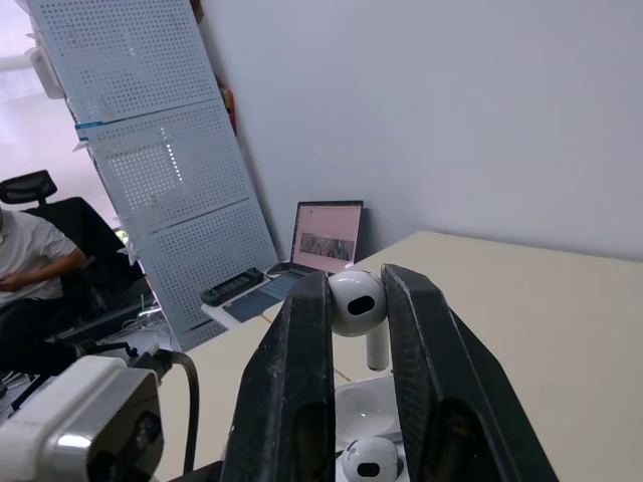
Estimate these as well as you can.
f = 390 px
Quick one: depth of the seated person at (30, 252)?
about 155 centimetres
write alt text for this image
a robot gripper holding a white earbud over its open case on a pale table.
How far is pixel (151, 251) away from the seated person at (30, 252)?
about 66 centimetres
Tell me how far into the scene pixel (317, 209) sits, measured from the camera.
about 108 centimetres
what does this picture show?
it shows a black gripper pinching a white earbud over a table, with a laptop, a perforated panel and a seated person in the background.
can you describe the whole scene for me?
a black two-fingered gripper is holding a white earbud above a pale tabletop, with an open white case holding another earbud below it. an open laptop sits further back on the table near a grey perforated panel and a plain wall. off to the left, someone in a white shirt is sitting by a black office chair.
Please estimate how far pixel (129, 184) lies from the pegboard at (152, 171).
about 8 centimetres
